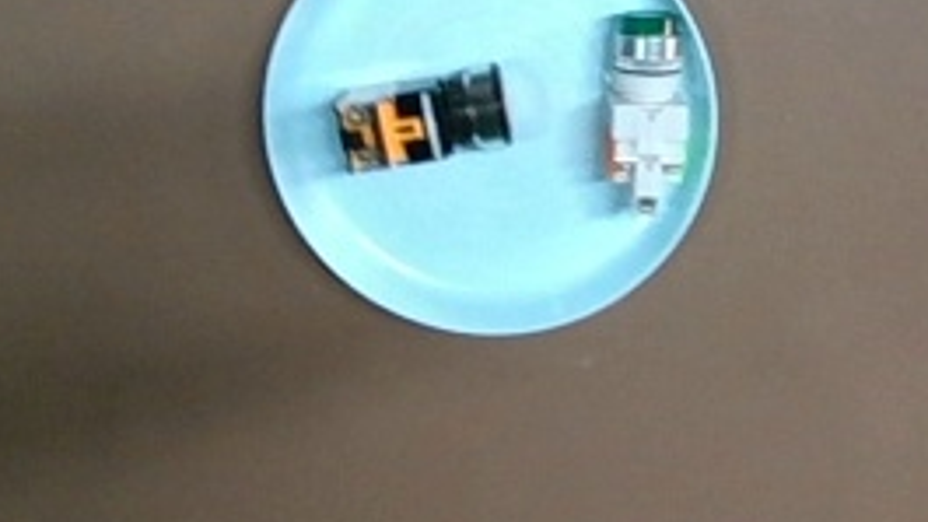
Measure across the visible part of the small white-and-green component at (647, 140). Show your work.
Real span ~ 8.1 cm
Edge pixels: (647, 12), (647, 211)
Span in pixels = 211 - 12 = 199 px
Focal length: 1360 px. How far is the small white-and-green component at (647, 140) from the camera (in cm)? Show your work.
Depth = focal length * real span / span in pixels = 1360 * 8.1 / 199 = 55.4 cm
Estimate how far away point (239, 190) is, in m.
0.58
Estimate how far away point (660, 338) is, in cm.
61.0
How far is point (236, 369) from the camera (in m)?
0.60
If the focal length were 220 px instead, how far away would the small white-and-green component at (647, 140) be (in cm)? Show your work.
Depth = focal length * real span / span in pixels = 220 * 8.1 / 199 = 9.0 cm
